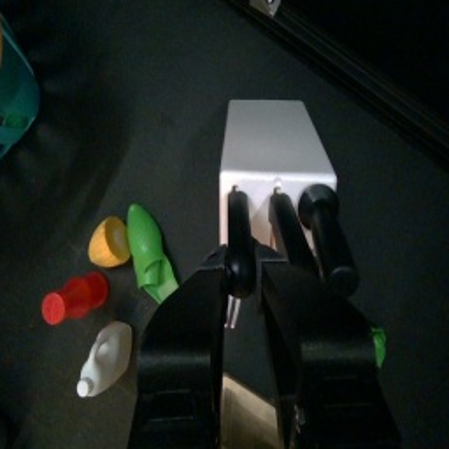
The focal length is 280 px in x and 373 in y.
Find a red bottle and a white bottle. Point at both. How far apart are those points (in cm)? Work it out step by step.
Red bottle: pixel (78, 297), depth ≈ 26.0 cm
White bottle: pixel (109, 355), depth ≈ 26.6 cm
Difference across the image ≈ 5.1 cm
Depth difference = 26.6 - 26.0 = 0.6 cm
Straight-line distance = √(difference across the image² + depth difference²) = √(5.1² + 0.6²) = 5.1 cm
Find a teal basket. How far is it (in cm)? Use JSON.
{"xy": [20, 90], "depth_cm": 27.5}
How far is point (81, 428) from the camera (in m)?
0.313
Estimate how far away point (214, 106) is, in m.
0.310
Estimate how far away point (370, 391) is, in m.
0.070
